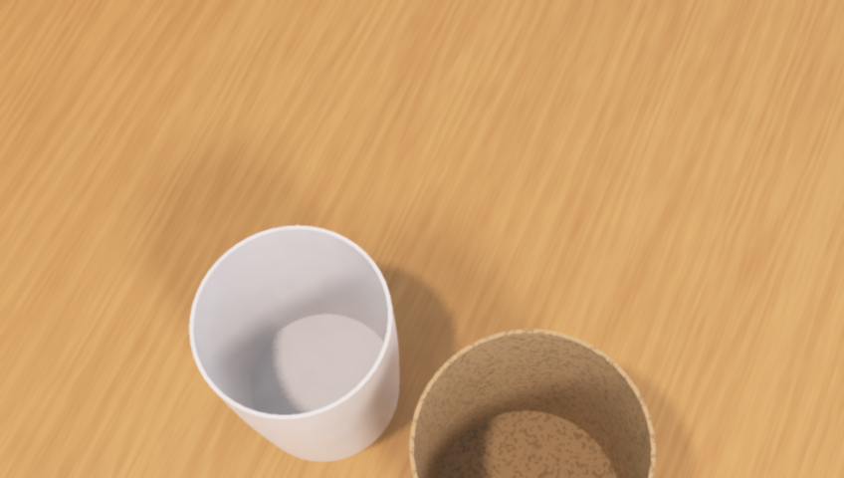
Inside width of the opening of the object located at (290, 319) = 2.9 in
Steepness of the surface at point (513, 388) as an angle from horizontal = 89 deg
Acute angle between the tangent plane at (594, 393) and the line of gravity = 0 deg
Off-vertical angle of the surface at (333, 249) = 1 deg
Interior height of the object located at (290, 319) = 3.3 in
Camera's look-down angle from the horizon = 67 deg
